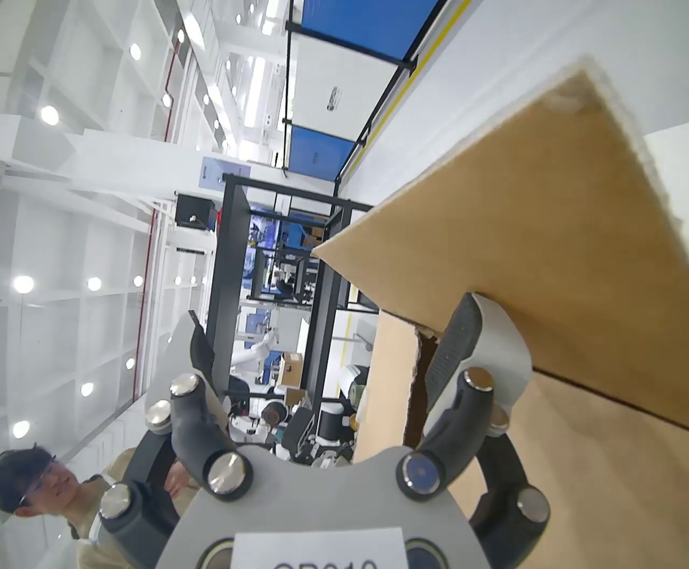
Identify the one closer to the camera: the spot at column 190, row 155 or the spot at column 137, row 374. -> spot at column 190, row 155
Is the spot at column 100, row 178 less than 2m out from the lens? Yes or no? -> no
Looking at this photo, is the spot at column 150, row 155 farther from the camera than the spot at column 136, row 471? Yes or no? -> yes
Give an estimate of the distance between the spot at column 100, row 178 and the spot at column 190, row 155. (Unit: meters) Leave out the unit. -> 1.13
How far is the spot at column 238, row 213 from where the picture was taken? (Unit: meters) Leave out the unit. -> 0.79
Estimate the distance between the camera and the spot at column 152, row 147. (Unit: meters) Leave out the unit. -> 3.04
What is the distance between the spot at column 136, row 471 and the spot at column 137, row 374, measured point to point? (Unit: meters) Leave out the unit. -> 6.33
